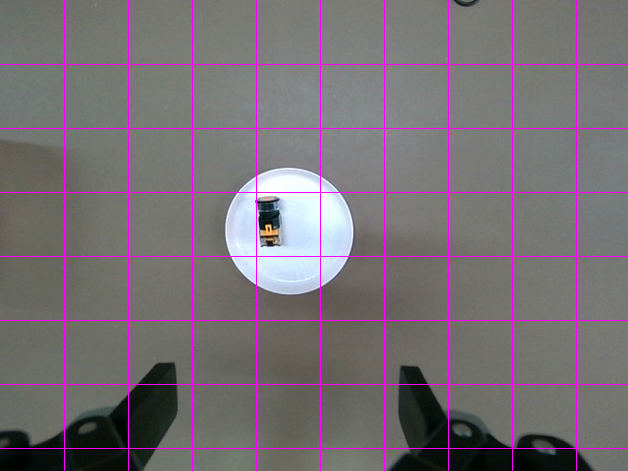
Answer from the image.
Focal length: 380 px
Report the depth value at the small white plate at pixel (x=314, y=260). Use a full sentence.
The distance from the camera to the small white plate at pixel (x=314, y=260) comes out to 22.5 in.
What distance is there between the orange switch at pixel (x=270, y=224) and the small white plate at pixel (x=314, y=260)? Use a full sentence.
Between the orange switch at pixel (x=270, y=224) and the small white plate at pixel (x=314, y=260), the distance is 3.6 in.
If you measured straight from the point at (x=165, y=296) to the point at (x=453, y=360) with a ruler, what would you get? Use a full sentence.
As the crow flies, the point at (x=165, y=296) to the point at (x=453, y=360) is 18.2 in.
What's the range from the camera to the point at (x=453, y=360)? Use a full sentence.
The point at (x=453, y=360) lies at roughly 23.4 in from the camera.
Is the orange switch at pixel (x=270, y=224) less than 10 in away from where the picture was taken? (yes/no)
no
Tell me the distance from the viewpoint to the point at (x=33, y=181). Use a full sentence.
The estimated depth of the point at (x=33, y=181) from the camera is 22.3 in.
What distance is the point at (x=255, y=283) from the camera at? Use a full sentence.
From the lens, the point at (x=255, y=283) is about 22.3 in away.
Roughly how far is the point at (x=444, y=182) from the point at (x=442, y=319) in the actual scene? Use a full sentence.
The distance from the point at (x=444, y=182) to the point at (x=442, y=319) is 8.2 in.
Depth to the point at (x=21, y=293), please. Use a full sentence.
The range from the camera to the point at (x=21, y=293) is 23.6 in.
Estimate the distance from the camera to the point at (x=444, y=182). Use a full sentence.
The point at (x=444, y=182) sits 21.5 in from the camera.
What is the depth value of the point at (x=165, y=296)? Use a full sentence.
The point at (x=165, y=296) lies at roughly 23.3 in from the camera.
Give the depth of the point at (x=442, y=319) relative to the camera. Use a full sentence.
The point at (x=442, y=319) lies at roughly 22.9 in from the camera.
